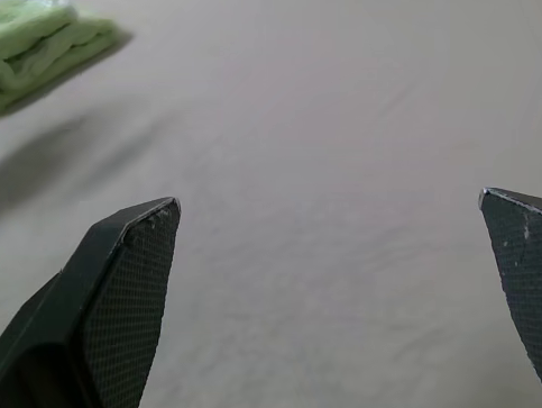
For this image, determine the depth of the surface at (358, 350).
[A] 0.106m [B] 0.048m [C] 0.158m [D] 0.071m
C
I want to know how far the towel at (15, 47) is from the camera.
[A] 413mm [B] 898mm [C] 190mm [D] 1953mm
A
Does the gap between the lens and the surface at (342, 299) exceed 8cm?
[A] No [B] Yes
B
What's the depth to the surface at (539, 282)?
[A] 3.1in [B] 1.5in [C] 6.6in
A
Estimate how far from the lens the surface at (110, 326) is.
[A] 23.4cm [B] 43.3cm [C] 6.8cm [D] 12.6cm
C
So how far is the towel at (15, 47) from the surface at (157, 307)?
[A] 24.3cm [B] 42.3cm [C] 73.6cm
B
